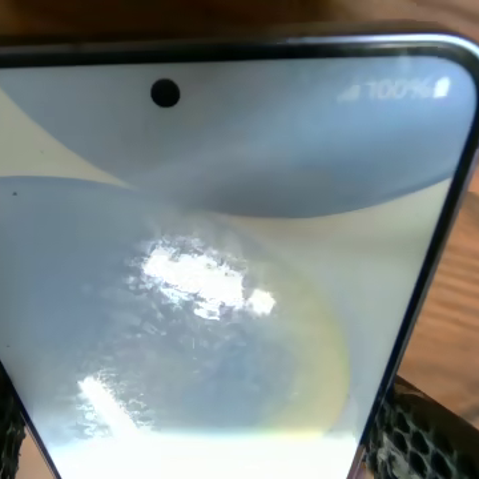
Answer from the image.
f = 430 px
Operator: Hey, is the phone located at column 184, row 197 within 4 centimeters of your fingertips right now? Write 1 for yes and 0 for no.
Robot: 0
